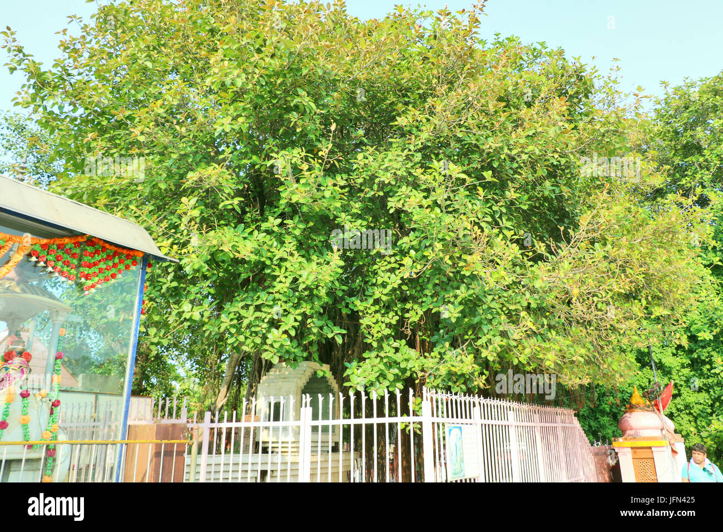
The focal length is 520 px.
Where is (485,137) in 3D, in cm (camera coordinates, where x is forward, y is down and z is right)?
(790, -197, 190)

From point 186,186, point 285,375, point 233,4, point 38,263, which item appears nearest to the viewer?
point 38,263

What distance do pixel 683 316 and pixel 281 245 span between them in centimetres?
847

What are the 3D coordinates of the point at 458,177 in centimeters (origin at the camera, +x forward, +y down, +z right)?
(774, -133, 146)

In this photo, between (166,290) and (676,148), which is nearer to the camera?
(166,290)

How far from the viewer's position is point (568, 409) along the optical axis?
10.4 metres

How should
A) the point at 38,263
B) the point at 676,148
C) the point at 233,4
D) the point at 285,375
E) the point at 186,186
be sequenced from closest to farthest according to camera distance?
the point at 38,263
the point at 186,186
the point at 233,4
the point at 285,375
the point at 676,148

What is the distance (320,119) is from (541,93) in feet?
11.8

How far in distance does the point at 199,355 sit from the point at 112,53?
294 inches

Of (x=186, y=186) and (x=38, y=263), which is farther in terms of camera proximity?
(x=186, y=186)

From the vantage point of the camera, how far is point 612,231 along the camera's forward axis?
27.0 ft

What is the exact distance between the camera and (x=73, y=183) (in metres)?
7.65

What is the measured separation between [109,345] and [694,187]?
17.2m

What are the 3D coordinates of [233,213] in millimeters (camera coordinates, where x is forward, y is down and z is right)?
(8406, -849, -2092)

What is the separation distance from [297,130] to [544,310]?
14.9ft

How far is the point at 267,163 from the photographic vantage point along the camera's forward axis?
718 centimetres

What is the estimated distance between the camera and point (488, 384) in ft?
31.2

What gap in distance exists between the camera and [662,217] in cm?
984

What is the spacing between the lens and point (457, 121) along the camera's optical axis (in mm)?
7727

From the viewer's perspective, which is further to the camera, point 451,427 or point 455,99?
point 455,99

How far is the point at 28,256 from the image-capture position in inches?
194

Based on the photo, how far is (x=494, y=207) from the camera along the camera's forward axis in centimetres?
759

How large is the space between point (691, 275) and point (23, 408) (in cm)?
1048
